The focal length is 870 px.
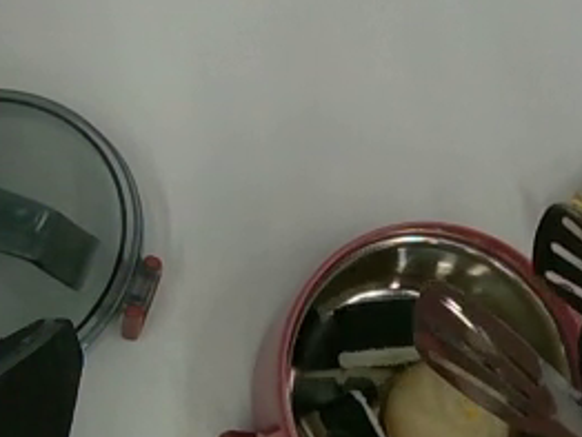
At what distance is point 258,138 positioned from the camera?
45.5cm

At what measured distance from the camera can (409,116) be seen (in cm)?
47.8

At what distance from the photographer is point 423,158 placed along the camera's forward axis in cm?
47.1

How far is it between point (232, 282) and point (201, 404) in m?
0.061

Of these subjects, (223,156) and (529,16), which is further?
(529,16)

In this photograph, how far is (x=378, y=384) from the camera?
0.402 m

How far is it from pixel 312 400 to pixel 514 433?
0.100 meters

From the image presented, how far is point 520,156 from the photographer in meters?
0.485

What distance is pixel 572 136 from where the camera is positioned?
497 millimetres

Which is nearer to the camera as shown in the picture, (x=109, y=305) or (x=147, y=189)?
(x=109, y=305)

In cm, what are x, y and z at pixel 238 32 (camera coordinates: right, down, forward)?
(-2.8, -10.1, 47.1)

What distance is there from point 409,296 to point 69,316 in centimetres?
15.5

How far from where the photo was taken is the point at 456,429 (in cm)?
38.8

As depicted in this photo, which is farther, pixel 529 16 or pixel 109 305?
pixel 529 16

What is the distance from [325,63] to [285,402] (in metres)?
0.205

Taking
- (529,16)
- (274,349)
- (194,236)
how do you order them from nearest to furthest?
(274,349), (194,236), (529,16)

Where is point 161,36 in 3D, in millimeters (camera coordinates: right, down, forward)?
(-68, -96, 460)

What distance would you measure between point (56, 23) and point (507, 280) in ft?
0.856

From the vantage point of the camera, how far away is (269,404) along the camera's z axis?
0.367m

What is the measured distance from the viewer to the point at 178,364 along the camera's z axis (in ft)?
1.344

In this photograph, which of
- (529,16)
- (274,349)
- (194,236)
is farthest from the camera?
(529,16)

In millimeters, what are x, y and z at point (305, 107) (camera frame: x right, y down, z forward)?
(8, -59, 466)

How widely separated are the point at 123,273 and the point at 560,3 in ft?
1.046
